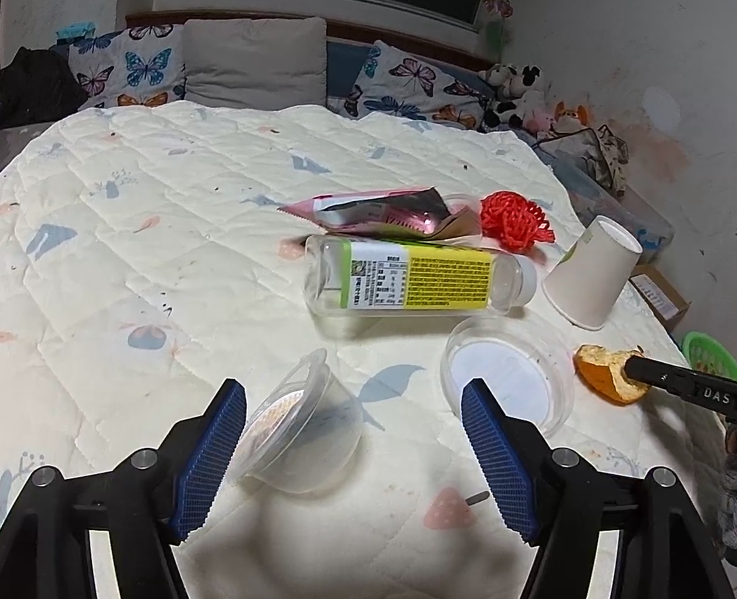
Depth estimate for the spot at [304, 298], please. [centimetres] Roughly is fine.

25 cm

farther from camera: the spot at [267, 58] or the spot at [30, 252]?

the spot at [267, 58]

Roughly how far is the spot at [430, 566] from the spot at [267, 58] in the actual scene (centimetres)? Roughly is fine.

158 cm

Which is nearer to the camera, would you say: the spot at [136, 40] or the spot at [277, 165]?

the spot at [277, 165]

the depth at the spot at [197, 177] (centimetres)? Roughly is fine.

33 cm

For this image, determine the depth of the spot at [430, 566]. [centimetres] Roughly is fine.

14 cm

